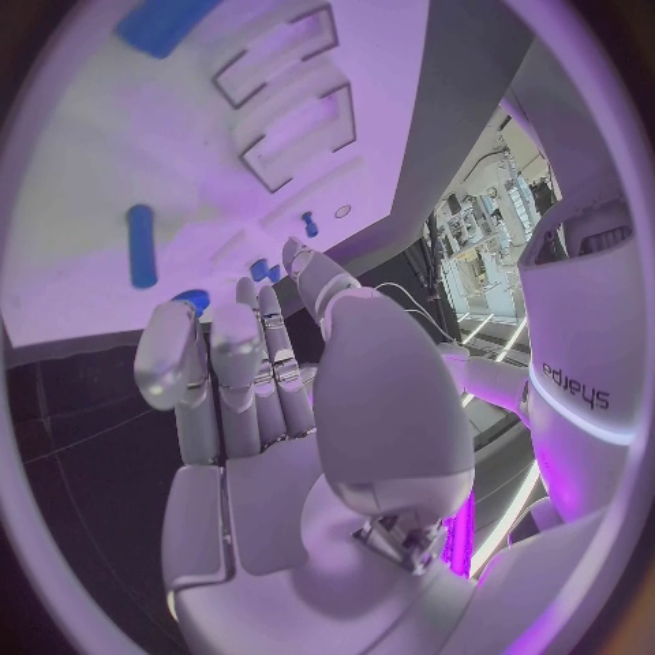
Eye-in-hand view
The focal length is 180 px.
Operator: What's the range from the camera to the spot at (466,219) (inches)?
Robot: 95.4 inches.
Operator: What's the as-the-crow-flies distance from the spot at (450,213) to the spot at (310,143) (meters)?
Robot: 3.498 meters.
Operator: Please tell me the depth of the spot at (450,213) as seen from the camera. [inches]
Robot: 95.0 inches.
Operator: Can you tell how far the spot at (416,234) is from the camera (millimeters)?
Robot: 502 millimeters.
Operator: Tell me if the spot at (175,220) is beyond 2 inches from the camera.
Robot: Yes.
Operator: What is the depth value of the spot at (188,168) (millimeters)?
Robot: 78 millimeters.
